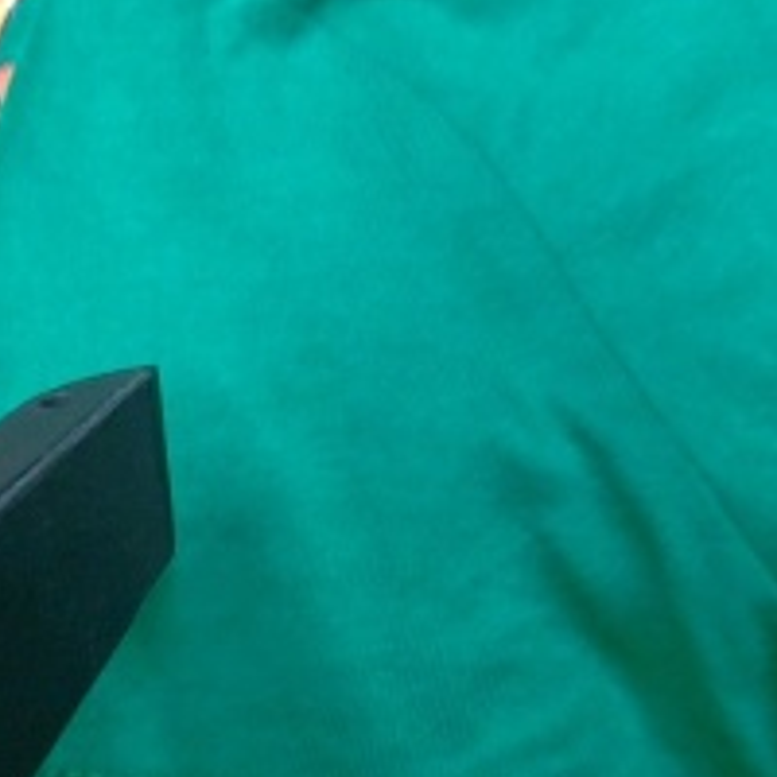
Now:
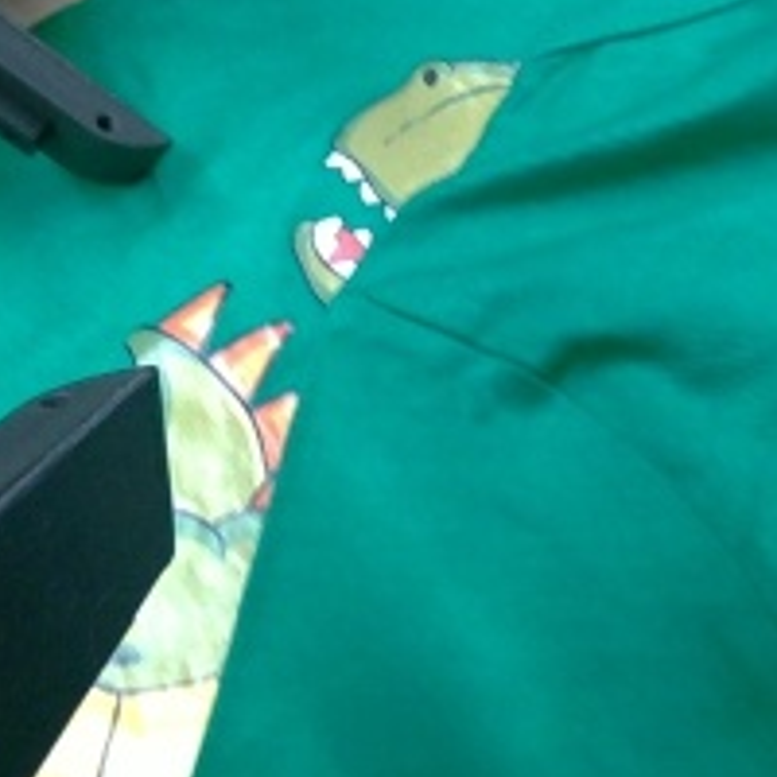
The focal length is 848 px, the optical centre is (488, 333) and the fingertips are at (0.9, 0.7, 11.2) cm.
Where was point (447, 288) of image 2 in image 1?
out of view
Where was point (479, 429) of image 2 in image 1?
[228, 62]
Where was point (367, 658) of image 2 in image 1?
[94, 284]
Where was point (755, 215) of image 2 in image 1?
out of view
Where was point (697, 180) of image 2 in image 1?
out of view
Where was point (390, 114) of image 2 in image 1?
out of view
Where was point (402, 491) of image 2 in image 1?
[142, 127]
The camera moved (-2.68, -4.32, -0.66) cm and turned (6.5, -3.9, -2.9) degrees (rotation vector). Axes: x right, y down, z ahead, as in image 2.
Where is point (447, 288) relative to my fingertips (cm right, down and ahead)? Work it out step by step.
Same point in image 1: out of view, so can't triangulate
Estimated depth ≈ 15.4 cm
Right of the camera = (x - centre x) · depth / focal length = (447 - 488) · 15.4 / 848 = -0.7 cm
Down from the camera = (y - centre y) · depth / focal length = (288 - 333) · 15.4 / 848 = -0.8 cm
Offset = (right, down, depth) - fingertips = (-0.7, -0.8, 15.4) - (0.9, 0.7, 11.2) = (-1.6, -1.5, 4.2) cm
Between the fingers? no
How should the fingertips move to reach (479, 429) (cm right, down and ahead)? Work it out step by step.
Same point in image 1: (228, 62)
Lens distortion: small
With the camera's turn undone = (228, 62) rotated by (-6.5, 3.9, 2.9) degrees = (308, 158)
Shift in y = 158 - 429 = -271 px
Pixels from centre = 158 - 333 = -175 px
Depth = (focal length · move down - pixels from centre · move ahead) / shift = (848 · (-4.32) - (-175) · (-0.66)) / (-271) = (-3663.36 - 115.5) / (-271) = -3778.86 / (-271) = 13.9 cm
Right of the camera = (x - centre x) · depth / focal length = (479 - 488) · 13.9 / 848 = -0.1 cm
Down from the camera = (y - centre y) · depth / focal length = (429 - 333) · 13.9 / 848 = 1.6 cm
Offset = (right, down, depth) - fingertips = (-0.1, 1.6, 13.9) - (0.9, 0.7, 11.2) = (-1.0, 0.9, 2.7) cm
Between the fingers? no
